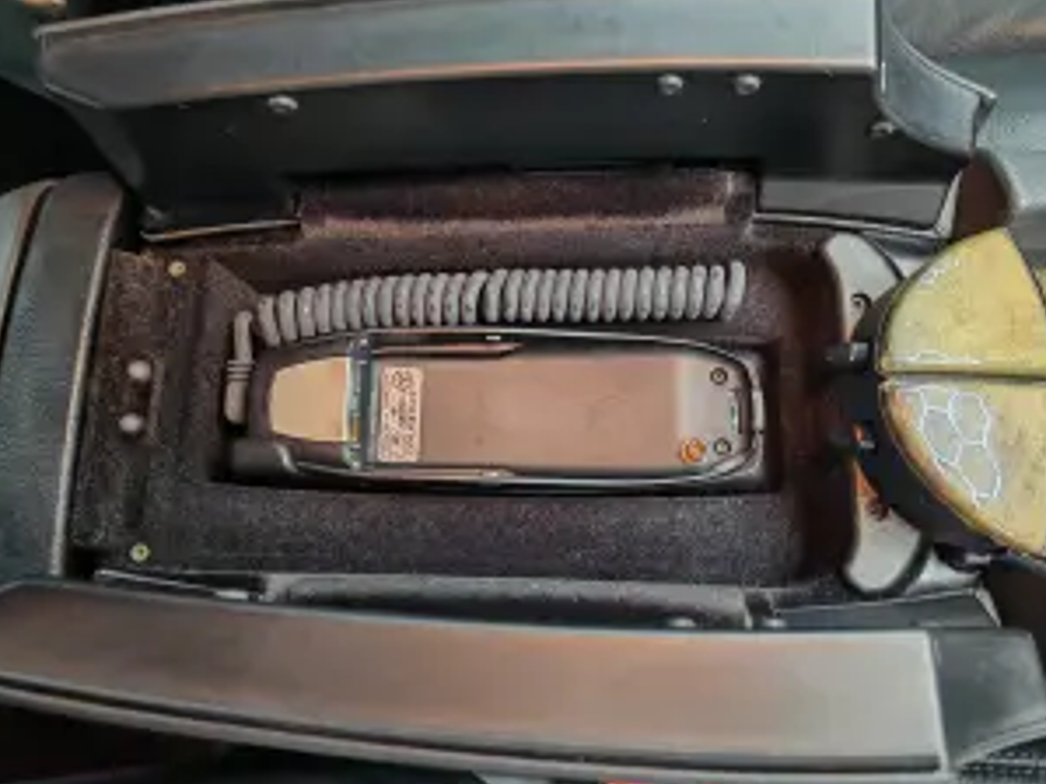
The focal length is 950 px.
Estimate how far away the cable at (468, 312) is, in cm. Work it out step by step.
Edge pixels: (227, 372), (741, 262)
Actual size ≈ 19.6 cm
Apparent size = √((741 - 227)² + (372 - 262)²) = 526 px
Depth = focal length × actual size / apparent size = 950 × 19.6 / 526 = 35.4 cm
